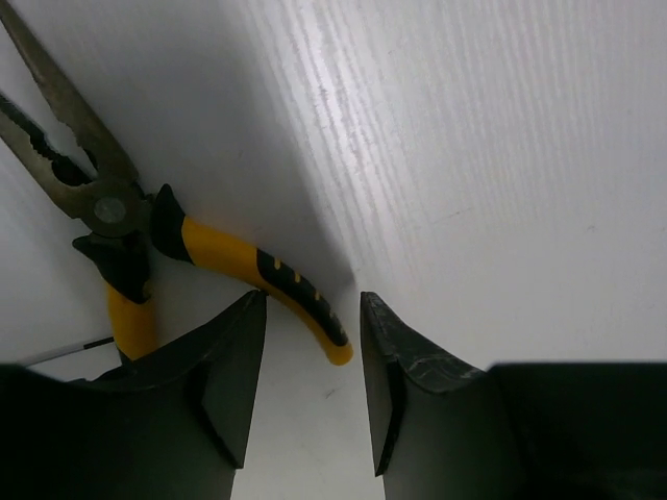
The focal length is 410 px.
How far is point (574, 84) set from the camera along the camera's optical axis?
15.0 centimetres

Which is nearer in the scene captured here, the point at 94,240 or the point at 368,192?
the point at 94,240

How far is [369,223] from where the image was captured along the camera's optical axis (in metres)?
0.156

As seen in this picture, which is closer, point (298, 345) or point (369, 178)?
point (369, 178)

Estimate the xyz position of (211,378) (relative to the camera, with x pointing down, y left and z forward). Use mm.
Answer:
(25, 23, 82)

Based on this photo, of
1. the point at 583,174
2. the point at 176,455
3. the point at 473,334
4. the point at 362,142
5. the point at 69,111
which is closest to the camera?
the point at 176,455

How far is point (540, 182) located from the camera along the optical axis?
0.162 meters

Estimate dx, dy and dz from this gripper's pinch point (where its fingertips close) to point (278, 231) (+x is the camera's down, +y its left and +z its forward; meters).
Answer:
(-0.025, 0.012, 0.001)

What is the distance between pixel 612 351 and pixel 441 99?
16.3cm

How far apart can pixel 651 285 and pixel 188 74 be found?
0.734 ft

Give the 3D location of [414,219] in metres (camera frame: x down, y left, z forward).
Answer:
(-0.013, -0.034, 0.158)

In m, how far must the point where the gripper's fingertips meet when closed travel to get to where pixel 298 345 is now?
0.031

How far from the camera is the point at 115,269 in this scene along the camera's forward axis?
0.132 m

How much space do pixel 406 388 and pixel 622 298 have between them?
183 mm

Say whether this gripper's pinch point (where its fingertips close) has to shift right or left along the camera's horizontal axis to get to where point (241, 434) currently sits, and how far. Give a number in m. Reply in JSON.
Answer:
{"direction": "left", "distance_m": 0.018}

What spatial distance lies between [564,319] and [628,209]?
0.184 feet

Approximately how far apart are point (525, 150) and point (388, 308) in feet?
0.288

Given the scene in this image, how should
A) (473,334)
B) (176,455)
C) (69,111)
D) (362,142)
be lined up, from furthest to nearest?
(473,334), (362,142), (69,111), (176,455)

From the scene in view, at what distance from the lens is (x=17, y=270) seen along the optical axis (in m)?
0.138

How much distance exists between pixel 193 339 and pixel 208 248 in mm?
47

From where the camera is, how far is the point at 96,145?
0.120 m

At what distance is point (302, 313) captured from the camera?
0.505 feet

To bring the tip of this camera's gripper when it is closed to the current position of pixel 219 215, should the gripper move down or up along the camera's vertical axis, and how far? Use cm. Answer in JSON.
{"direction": "up", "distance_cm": 3.0}

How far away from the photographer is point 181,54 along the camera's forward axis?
12.3cm

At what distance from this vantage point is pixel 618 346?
0.207 m

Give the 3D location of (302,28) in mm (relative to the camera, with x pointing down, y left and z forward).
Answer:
(-70, 7, 126)

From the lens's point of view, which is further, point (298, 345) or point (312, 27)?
point (298, 345)
